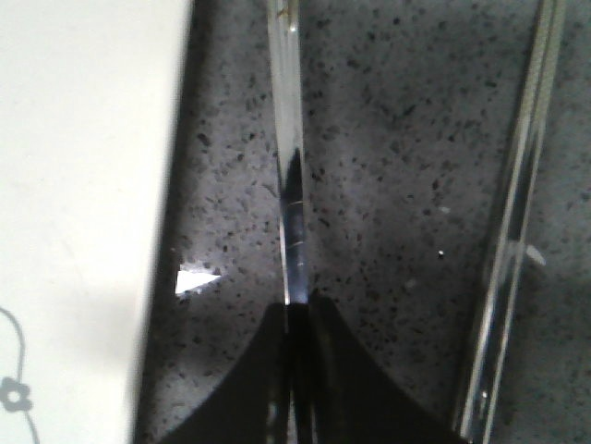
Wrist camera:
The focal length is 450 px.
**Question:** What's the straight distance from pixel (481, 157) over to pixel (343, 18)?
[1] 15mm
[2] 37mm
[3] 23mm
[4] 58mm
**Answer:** 4

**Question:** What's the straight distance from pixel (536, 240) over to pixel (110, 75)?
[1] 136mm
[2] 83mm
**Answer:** 1

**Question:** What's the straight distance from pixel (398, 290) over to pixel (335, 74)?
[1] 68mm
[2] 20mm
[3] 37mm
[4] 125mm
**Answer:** 1

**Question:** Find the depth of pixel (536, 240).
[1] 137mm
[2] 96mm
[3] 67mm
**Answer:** 1

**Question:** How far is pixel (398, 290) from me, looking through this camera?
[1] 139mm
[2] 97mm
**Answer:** 1

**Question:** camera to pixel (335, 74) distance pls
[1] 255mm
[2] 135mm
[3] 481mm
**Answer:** 2

